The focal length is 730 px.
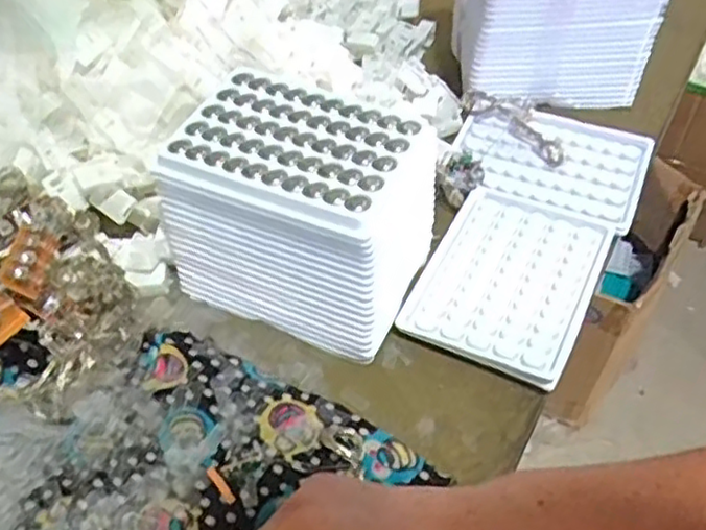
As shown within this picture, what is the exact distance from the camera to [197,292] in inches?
17.34

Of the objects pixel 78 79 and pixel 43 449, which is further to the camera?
pixel 78 79

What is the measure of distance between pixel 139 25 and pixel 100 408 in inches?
9.95

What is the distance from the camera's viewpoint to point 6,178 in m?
0.434

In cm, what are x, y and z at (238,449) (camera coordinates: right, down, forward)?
(-5.9, 9.4, 37.2)

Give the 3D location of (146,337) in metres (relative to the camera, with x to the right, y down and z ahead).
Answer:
(-0.119, 0.042, 0.419)

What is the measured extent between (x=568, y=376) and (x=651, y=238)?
309 mm

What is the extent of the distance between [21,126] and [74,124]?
1.25 inches

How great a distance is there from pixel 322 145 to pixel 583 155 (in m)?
0.216

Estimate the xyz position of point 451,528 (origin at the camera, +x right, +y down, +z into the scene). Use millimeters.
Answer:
(34, 90, 249)

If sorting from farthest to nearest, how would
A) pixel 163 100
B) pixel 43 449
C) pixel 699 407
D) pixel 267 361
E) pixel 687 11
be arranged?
pixel 699 407, pixel 687 11, pixel 163 100, pixel 267 361, pixel 43 449

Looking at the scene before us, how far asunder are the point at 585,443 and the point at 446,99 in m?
0.771

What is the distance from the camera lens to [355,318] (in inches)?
15.50

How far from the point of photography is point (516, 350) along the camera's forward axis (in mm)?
404

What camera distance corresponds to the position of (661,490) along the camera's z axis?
27.5 cm

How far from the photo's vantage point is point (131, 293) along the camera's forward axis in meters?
0.432

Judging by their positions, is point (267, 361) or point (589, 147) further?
point (589, 147)

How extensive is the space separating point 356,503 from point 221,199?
0.607ft

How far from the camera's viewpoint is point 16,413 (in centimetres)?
38.0

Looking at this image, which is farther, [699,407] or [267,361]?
[699,407]

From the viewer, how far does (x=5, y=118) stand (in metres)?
0.461

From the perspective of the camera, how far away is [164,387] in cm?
39.3

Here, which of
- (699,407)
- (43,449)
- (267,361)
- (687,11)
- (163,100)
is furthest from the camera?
(699,407)
